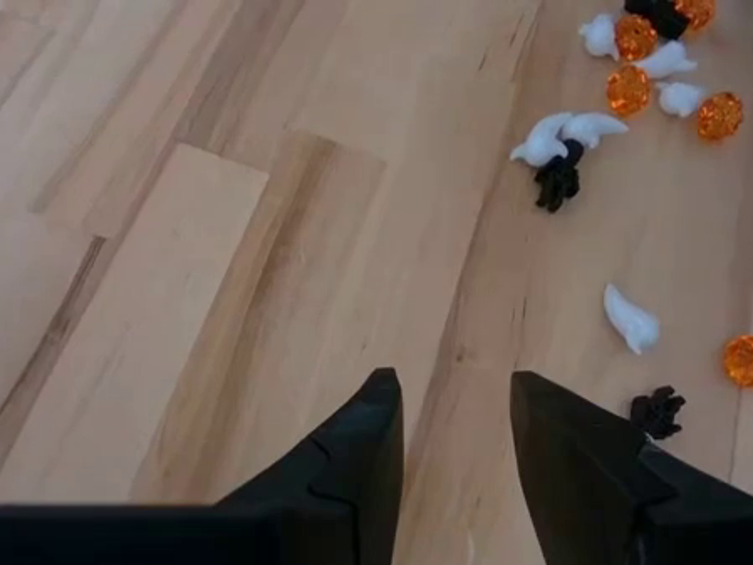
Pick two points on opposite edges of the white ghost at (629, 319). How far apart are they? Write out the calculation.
Real size ≈ 3.0 cm
Endpoints: (604, 294), (653, 344)
Apparent size = √((653 − 604)² + (344 − 294)²) = 70 px
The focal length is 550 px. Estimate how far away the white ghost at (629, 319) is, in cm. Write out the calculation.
Distance = focal length × real size ÷ apparent size = 550 × 3.0 ÷ 70 = 23.6 cm
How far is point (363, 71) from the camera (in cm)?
25.8
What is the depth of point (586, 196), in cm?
25.8
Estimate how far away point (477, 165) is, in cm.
25.4
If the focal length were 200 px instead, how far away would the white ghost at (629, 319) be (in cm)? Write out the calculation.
Distance = focal length × real size ÷ apparent size = 200 × 3.0 ÷ 70 = 8.6 cm
